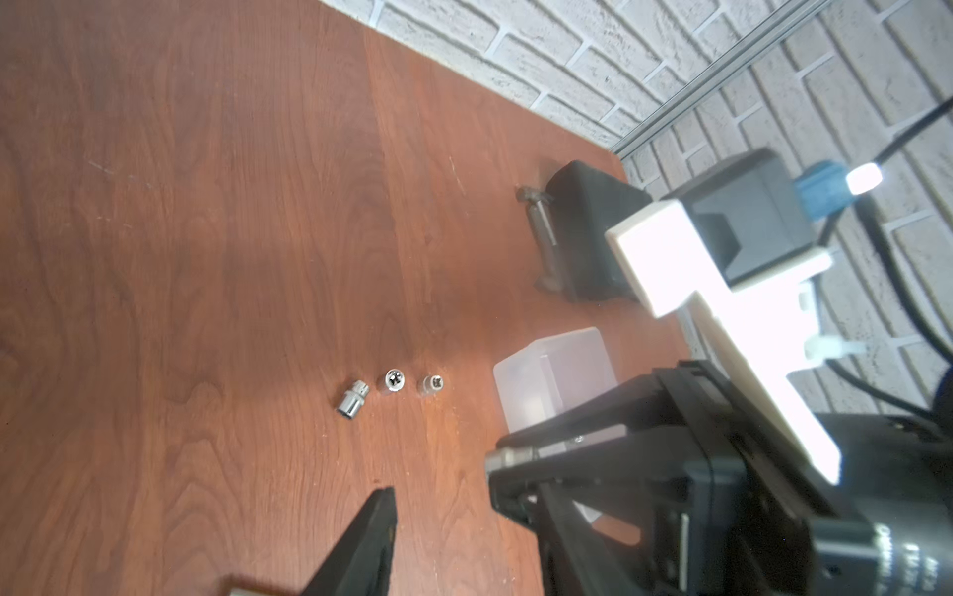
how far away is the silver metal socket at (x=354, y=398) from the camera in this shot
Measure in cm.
25.2 cm

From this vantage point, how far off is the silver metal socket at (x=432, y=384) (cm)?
28.6 cm

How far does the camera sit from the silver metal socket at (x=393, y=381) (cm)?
27.3 cm

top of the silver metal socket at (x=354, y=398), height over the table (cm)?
1.6 cm

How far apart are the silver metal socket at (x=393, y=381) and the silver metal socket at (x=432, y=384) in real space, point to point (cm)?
3.3 cm

